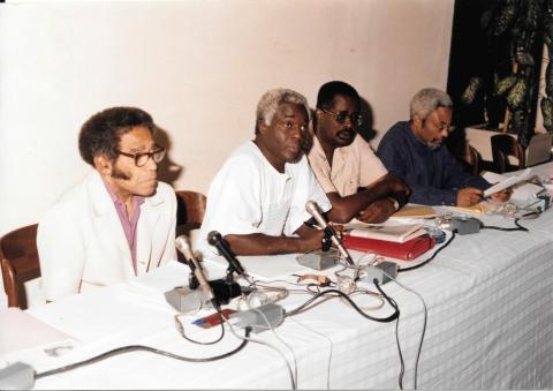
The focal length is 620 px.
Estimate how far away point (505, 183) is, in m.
2.98
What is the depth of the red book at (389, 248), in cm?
229.3
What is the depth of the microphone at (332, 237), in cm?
197.9
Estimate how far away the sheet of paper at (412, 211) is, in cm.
287.7
